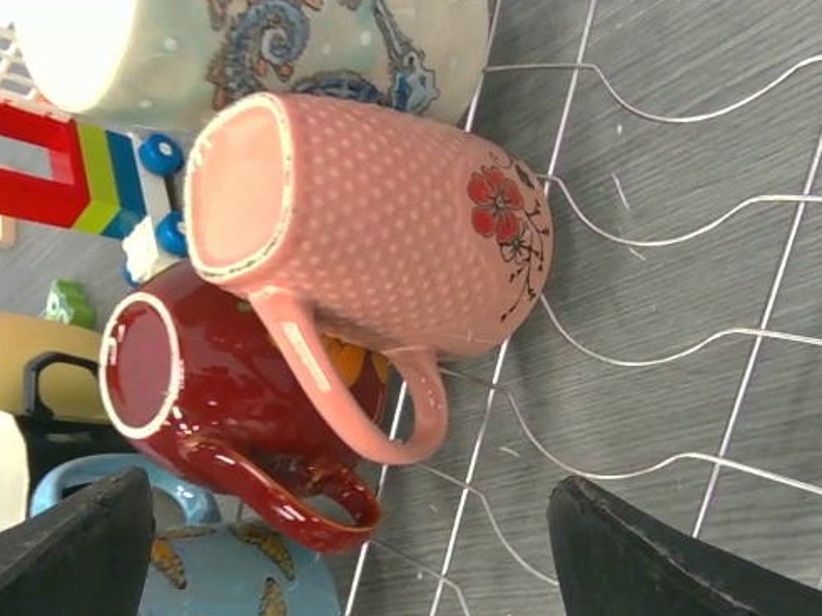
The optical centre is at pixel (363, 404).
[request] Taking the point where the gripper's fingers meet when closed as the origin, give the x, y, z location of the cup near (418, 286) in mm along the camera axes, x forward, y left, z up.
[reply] 65, -19, 53
